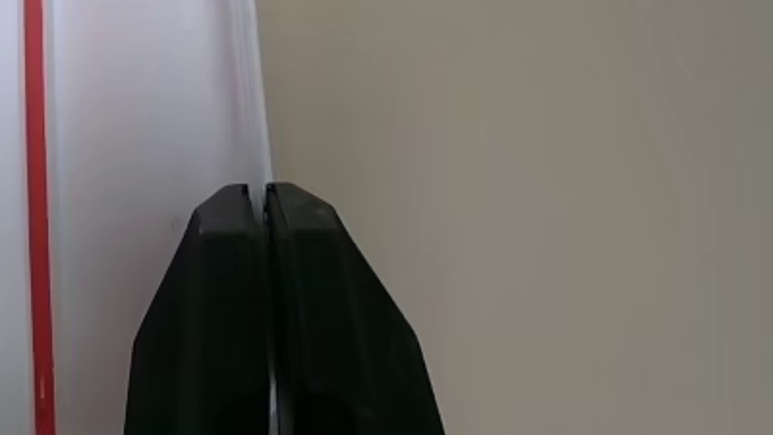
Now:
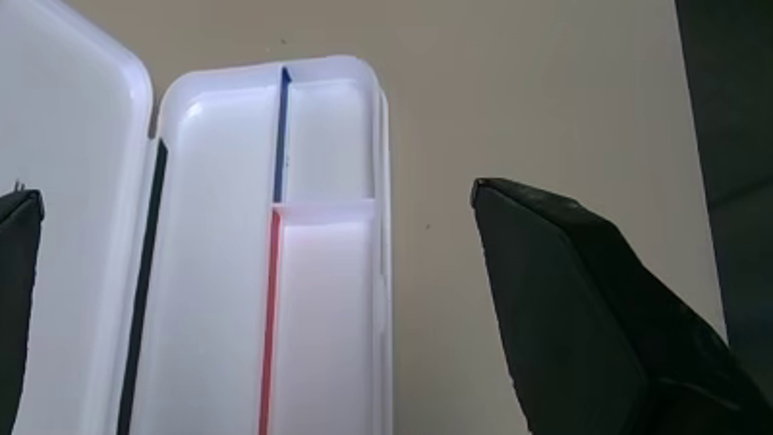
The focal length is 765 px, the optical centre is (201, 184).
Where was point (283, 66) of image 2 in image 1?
out of view
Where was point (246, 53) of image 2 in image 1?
out of view
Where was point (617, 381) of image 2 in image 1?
on the gripper
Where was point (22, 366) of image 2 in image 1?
on the gripper
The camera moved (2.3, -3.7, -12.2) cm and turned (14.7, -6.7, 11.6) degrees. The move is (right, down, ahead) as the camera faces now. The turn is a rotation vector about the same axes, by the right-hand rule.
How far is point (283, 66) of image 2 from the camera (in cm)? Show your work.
Same point in image 1: out of view, so can't triangulate
Estimated depth ≈ 29.7 cm
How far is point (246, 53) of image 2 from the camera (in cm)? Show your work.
Same point in image 1: out of view, so can't triangulate
Estimated depth ≈ 32.5 cm
